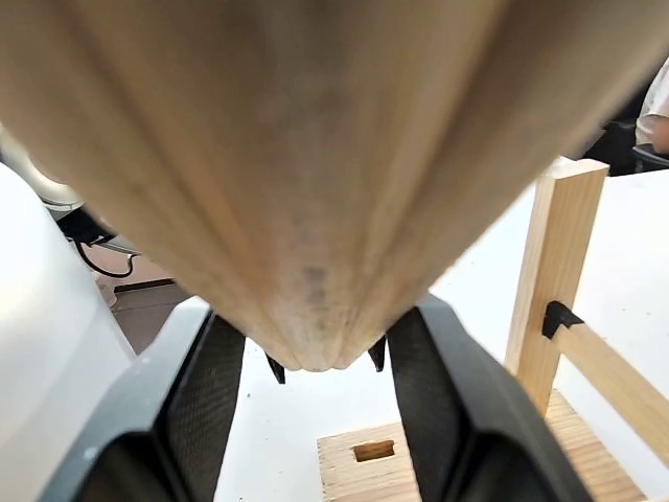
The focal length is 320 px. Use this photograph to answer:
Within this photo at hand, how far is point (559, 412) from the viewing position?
28.3cm

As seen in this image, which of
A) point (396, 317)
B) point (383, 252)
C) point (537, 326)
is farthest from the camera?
point (537, 326)

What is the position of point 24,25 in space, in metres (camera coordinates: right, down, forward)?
(-0.030, -0.024, 0.030)

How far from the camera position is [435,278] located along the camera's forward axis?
66 millimetres

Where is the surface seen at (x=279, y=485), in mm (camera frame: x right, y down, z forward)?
(-43, 200, 294)

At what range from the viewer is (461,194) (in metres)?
0.047

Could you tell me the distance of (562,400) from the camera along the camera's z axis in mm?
292

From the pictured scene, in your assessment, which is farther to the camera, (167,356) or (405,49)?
(167,356)

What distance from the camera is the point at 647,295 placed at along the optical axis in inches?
15.61

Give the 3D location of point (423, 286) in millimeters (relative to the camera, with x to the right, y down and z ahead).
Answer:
(21, 3, 67)

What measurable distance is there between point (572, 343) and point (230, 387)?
8.73 inches

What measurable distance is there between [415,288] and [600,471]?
0.301 metres

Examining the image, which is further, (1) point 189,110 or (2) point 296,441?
(2) point 296,441

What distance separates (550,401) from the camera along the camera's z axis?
0.293 meters

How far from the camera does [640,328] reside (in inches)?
14.18

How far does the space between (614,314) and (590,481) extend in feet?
0.771

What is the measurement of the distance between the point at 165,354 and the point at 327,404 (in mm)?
319

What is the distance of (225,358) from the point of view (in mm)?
77

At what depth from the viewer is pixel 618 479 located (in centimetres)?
23.5

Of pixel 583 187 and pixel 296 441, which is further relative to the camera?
pixel 296 441

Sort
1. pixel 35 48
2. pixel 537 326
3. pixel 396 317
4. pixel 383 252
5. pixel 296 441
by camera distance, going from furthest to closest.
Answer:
1. pixel 296 441
2. pixel 537 326
3. pixel 396 317
4. pixel 383 252
5. pixel 35 48

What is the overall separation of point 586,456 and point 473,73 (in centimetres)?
33.6

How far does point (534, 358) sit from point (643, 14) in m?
0.248
